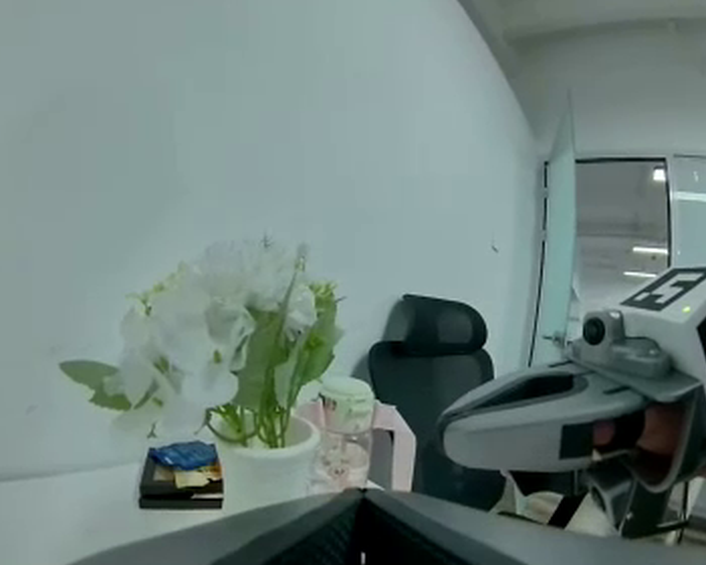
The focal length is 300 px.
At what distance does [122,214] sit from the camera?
0.381 m

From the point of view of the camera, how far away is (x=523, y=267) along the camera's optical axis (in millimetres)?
1772

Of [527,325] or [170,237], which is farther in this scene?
[527,325]

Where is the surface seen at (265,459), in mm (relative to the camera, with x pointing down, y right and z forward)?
(84, -43, 128)

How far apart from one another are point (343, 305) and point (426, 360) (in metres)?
0.304

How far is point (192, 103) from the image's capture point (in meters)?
0.447

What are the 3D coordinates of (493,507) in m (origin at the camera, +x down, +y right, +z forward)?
(0.713, 0.462, 0.761)

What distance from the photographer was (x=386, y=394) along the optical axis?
0.690m

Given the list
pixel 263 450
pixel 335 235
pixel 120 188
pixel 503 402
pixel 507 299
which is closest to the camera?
pixel 263 450

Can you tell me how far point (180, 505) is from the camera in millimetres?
285

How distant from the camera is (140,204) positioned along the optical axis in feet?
1.310

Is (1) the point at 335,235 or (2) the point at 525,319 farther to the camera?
(2) the point at 525,319

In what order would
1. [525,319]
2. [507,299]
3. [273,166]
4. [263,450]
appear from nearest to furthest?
[263,450] → [273,166] → [507,299] → [525,319]

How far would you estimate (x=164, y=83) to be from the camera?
1.346ft

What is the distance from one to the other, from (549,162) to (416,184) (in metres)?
1.695

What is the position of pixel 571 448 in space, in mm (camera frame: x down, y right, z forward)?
(76, 107, 113)

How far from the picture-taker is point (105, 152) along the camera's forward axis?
360mm

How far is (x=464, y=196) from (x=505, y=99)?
883 millimetres

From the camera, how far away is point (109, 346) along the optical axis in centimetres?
36.4

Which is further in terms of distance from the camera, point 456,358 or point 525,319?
point 525,319

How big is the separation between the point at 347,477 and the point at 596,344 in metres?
0.310

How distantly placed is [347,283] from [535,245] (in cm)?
182.2

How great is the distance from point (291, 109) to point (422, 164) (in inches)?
18.54
